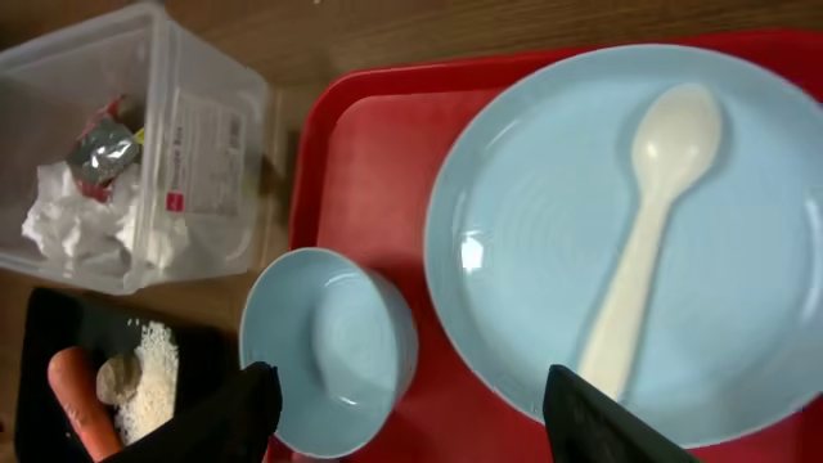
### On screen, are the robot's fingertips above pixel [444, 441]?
Yes.

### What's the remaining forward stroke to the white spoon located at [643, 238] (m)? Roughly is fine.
About 0.11 m.

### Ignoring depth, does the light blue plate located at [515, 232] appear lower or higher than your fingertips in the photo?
The light blue plate located at [515, 232] is higher in the photo.

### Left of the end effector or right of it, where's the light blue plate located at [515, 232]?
From what I can see, right.

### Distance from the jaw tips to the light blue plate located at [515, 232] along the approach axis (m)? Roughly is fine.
Approximately 0.14 m.

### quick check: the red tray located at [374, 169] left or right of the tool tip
Looks like left.

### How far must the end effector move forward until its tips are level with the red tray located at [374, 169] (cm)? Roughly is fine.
Estimated 20 cm.

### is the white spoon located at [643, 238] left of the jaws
No

